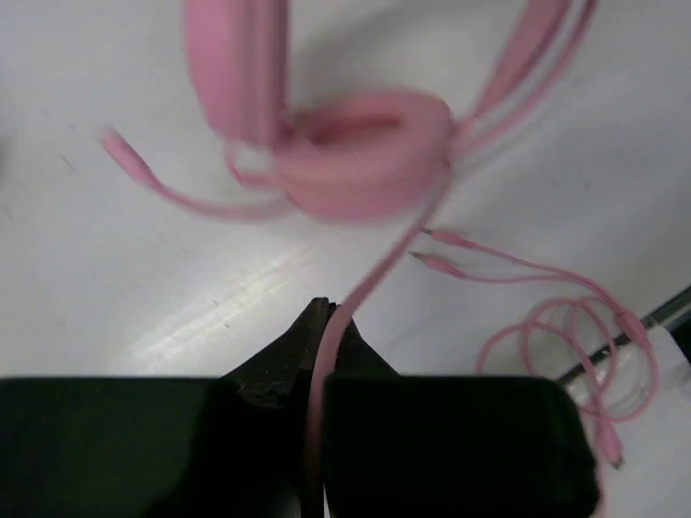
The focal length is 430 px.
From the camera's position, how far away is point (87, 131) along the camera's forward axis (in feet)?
1.158

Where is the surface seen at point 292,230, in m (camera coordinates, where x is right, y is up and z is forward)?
(-0.044, 0.027, 0.353)

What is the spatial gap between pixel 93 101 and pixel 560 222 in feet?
1.334

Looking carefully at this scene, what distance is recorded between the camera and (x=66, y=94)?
0.353m

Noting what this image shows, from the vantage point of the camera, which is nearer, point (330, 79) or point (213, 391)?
point (213, 391)

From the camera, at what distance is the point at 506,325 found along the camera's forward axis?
0.353 meters

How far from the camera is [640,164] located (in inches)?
14.00

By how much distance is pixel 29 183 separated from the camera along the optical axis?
352 millimetres

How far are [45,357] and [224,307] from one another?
15.5cm

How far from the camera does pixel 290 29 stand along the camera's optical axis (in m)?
0.356

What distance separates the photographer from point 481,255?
1.161ft

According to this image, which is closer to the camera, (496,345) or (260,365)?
(260,365)

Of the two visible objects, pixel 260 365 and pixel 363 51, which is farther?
pixel 363 51

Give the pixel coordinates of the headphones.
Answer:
(362, 157)

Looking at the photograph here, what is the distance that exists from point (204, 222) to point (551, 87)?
0.313m

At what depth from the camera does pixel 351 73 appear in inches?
13.99

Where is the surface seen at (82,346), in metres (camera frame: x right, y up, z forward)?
(-0.219, -0.070, 0.350)

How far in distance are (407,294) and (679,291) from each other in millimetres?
232
